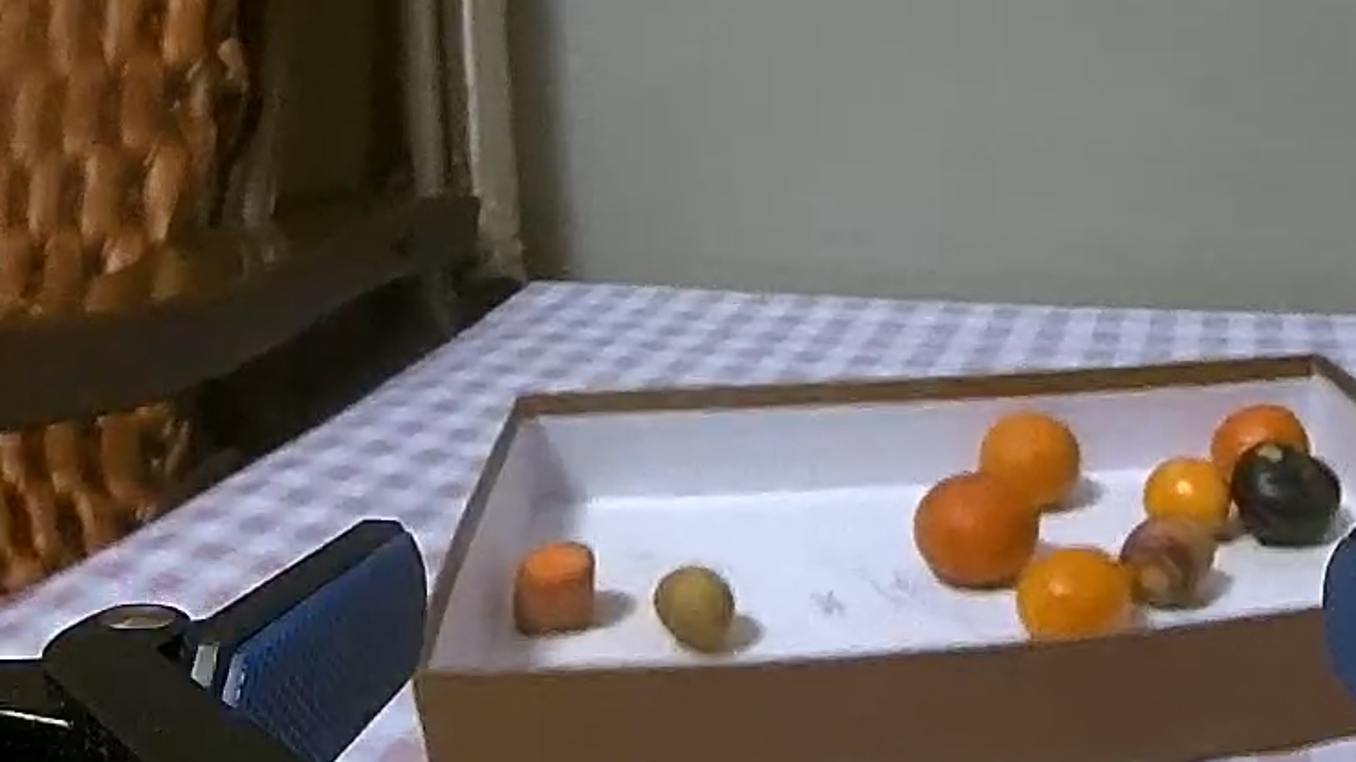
Question: For a vector drawn from the orange seen at 975,530 to the small brown fruit seen at 691,598 in image coordinates, does its horizontal component point right or left?
Answer: Left

Question: To get the orange seen at 975,530 out of the picture by the shortest sideways route, do I slide it right or left?
Answer: Right

Question: From the camera's view, which way should the small brown fruit seen at 691,598 be slid if it is meant to get closer to the dark round fruit seen at 1281,489 sideways: left or right?
Answer: Right

Question: If the goal is to get the dark round fruit seen at 1281,489 farther from the photo's vertical midline, should I tap its right or left side?
Answer: Left

